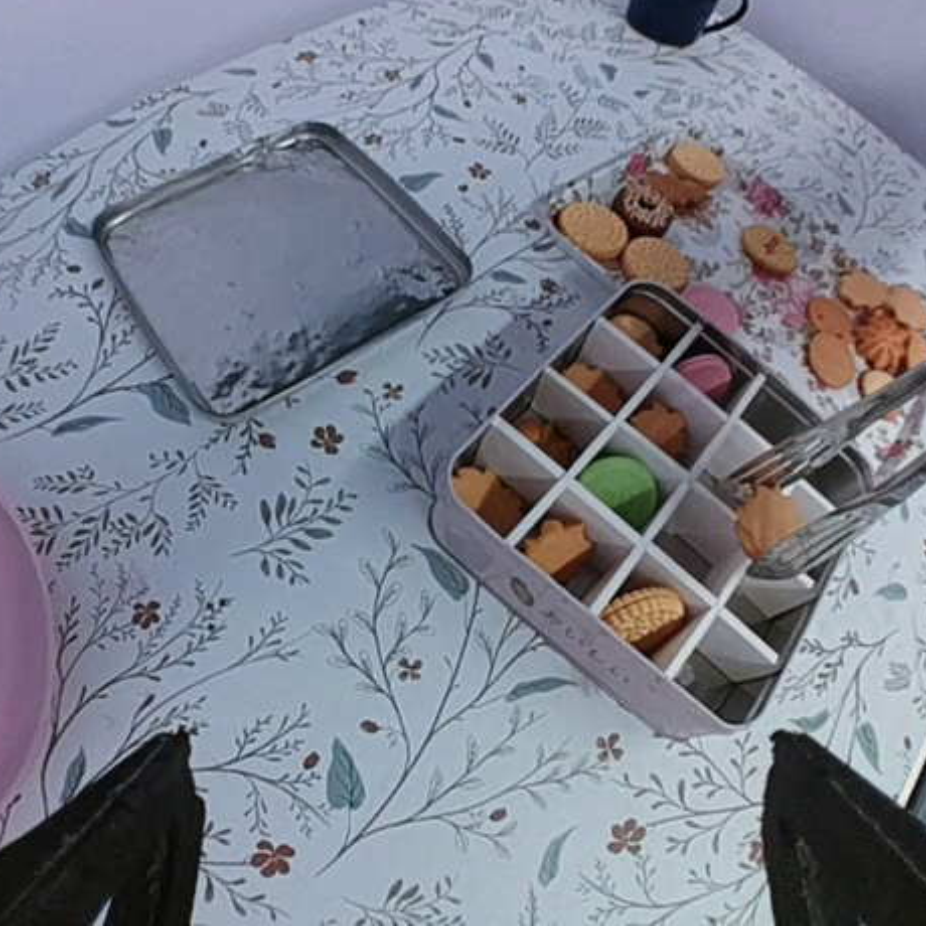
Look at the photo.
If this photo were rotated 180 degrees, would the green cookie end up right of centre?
no

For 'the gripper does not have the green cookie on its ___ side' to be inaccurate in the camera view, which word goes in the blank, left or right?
right

